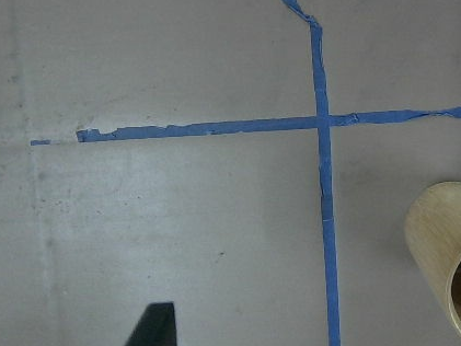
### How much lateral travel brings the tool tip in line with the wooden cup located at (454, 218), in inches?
For the wooden cup located at (454, 218): 3.9 in to the right.

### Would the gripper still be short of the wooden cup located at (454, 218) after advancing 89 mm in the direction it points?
yes

